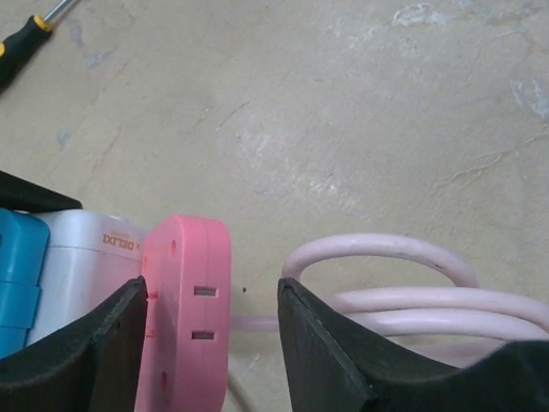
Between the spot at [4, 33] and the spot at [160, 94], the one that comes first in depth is the spot at [160, 94].
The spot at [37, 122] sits 380 mm from the camera.
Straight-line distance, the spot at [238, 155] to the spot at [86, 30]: 189 mm.
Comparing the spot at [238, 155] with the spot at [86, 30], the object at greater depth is the spot at [86, 30].
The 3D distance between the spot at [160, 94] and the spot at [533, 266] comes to 253 mm.
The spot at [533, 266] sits 235 mm from the camera.
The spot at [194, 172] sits 313 mm from the camera.
